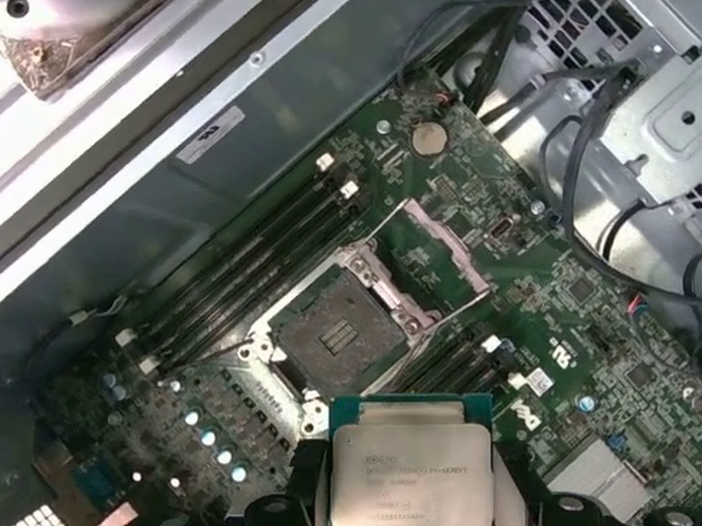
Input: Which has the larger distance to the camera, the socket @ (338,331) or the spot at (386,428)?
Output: the socket @ (338,331)
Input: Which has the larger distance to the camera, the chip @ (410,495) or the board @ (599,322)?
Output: the board
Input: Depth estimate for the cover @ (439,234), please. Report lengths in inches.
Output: about 12.9 inches
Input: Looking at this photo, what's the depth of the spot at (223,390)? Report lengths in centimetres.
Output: about 33.0 centimetres
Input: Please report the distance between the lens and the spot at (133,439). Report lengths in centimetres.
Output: about 33.5 centimetres
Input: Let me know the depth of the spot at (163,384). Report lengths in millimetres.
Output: about 331 millimetres
